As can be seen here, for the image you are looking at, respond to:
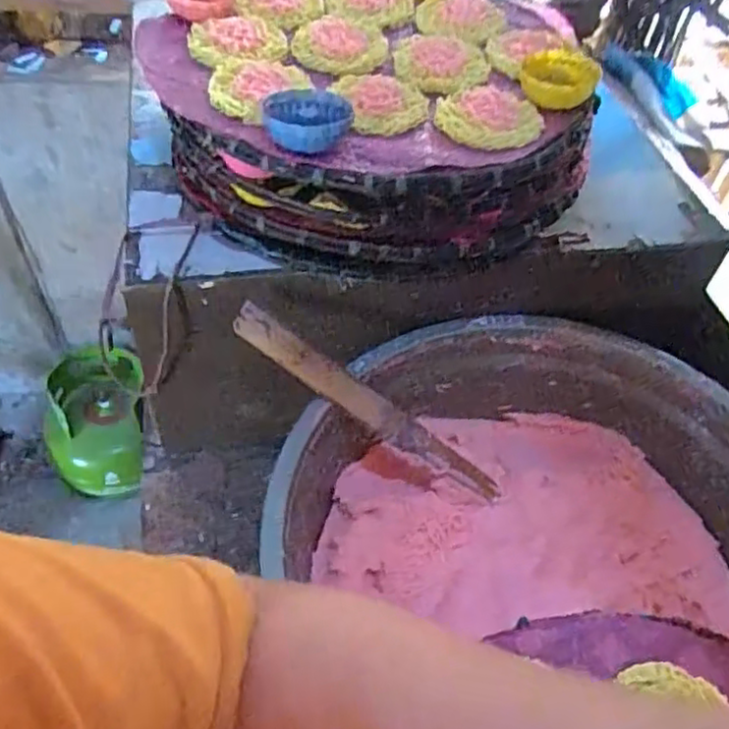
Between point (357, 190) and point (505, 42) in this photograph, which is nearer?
point (357, 190)

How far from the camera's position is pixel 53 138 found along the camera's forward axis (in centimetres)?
114.7

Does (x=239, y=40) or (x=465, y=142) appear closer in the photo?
(x=465, y=142)

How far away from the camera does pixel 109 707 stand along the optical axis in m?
0.235

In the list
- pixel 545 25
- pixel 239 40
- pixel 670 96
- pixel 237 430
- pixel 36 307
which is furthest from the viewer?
pixel 36 307

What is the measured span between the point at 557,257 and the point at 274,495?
1.002 ft

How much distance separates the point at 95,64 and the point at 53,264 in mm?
424

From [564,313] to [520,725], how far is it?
1.389ft

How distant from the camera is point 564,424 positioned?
65.6 cm

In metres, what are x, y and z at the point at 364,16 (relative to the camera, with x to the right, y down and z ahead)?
(0.001, -0.308, 0.598)

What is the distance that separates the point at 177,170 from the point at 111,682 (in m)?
0.453

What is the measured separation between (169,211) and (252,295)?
0.360 feet

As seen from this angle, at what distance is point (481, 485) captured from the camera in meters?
0.571

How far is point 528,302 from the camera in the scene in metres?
0.607

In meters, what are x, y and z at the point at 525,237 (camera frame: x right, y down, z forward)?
(0.128, -0.102, 0.543)

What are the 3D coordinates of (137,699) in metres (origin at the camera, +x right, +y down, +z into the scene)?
(-0.080, 0.117, 0.241)

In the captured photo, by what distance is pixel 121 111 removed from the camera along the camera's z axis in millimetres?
1111

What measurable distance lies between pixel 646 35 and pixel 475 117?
73.1 cm

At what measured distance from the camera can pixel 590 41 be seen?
1184mm

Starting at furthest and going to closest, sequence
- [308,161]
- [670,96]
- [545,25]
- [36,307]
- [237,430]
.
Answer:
[36,307]
[670,96]
[237,430]
[545,25]
[308,161]

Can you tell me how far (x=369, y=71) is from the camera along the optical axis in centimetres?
54.0

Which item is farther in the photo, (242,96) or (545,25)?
(545,25)

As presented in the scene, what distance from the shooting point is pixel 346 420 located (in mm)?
546
